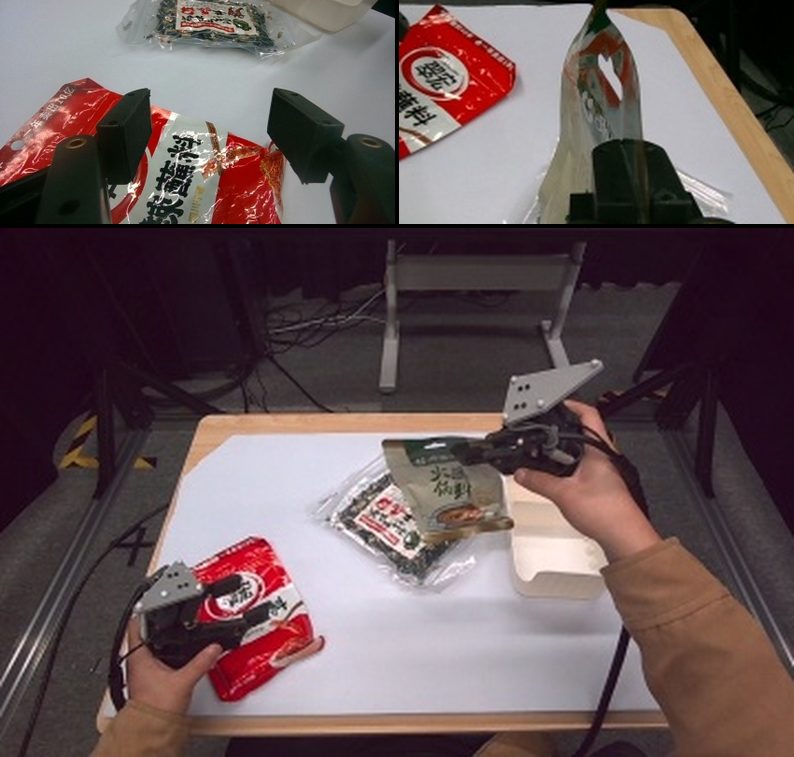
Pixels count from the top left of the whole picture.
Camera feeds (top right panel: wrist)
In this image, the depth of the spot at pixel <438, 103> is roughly 16.3 inches.
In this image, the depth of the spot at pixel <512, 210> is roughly 14.0 inches.
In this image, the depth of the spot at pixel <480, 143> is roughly 15.6 inches.
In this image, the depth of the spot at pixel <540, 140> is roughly 16.5 inches.
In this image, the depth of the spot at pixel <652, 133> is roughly 18.1 inches.
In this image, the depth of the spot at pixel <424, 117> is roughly 15.6 inches.
